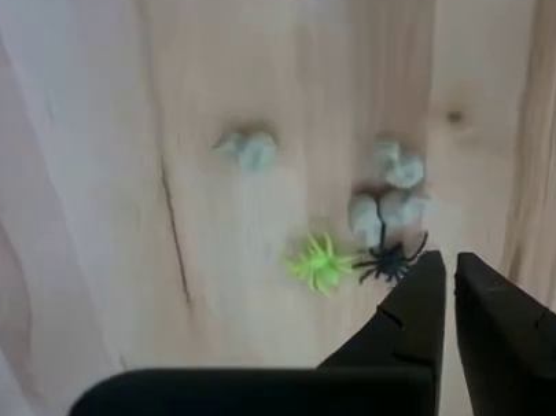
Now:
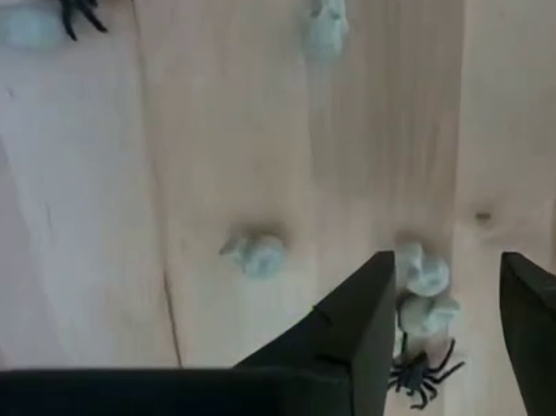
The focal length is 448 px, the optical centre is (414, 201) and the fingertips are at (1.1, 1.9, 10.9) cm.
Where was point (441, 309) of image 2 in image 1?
[416, 199]
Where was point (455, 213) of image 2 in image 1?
[429, 113]
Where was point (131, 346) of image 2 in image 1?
[133, 240]
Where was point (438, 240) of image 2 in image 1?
[413, 138]
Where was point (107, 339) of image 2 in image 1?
[112, 233]
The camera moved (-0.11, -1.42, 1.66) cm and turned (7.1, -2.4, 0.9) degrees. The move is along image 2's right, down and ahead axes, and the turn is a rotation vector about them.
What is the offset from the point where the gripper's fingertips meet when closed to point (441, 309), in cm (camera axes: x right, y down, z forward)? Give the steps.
Match in image 1: (416, 199)
Lens distortion: small
With the camera's turn undone = (416, 199) rotated by (-7.1, 2.4, -0.9) degrees = (435, 255)
Parallax in y = 255 - 309 = -54 px
Pixels from centre = 255 - 201 = 54 px
Depth = (focal length · move down - pixels from centre · move ahead) / parallax = (448 · (-1.42) - 54 · 1.66) / (-54) = (-636.16 - 89.64) / (-54) = -725.8 / (-54) = 13.4 cm
Right of the camera = (x - centre x) · depth / focal length = (441 - 414) · 13.4 / 448 = 0.8 cm
Down from the camera = (y - centre y) · depth / focal length = (309 - 201) · 13.4 / 448 = 3.2 cm
Offset = (right, down, depth) - fingertips = (0.8, 3.2, 13.4) - (1.1, 1.9, 10.9) = (-0.3, 1.3, 2.5) cm
Would closing now pinch that exact spot? no
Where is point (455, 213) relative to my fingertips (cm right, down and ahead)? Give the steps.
Match in image 1: (429, 113)
Lens distortion: small
With the camera's turn undone = (429, 113) rotated by (-7.1, 2.4, -0.9) degrees = (447, 169)
Parallax in y = 169 - 213 = -44 px
Pixels from centre = 169 - 201 = -32 px
Depth = (focal length · move down - pixels from centre · move ahead) / parallax = (448 · (-1.42) - (-32) · 1.66) / (-44) = (-636.16 - (-53.12)) / (-44) = -583.04 / (-44) = 13.3 cm
Right of the camera = (x - centre x) · depth / focal length = (455 - 414) · 13.3 / 448 = 1.2 cm
Down from the camera = (y - centre y) · depth / focal length = (213 - 201) · 13.3 / 448 = 0.4 cm
Offset = (right, down, depth) - fingertips = (1.2, 0.4, 13.3) - (1.1, 1.9, 10.9) = (0.1, -1.5, 2.4) cm
Would closing now pinch that exact spot? no
